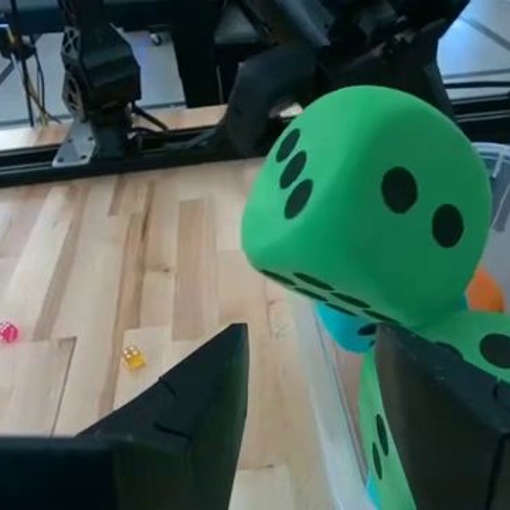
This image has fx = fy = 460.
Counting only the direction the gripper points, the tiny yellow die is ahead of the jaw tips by 9.6 in.
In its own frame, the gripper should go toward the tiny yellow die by 5.1 in to the left and 6.3 in down.
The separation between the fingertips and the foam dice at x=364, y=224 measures 2.5 in.
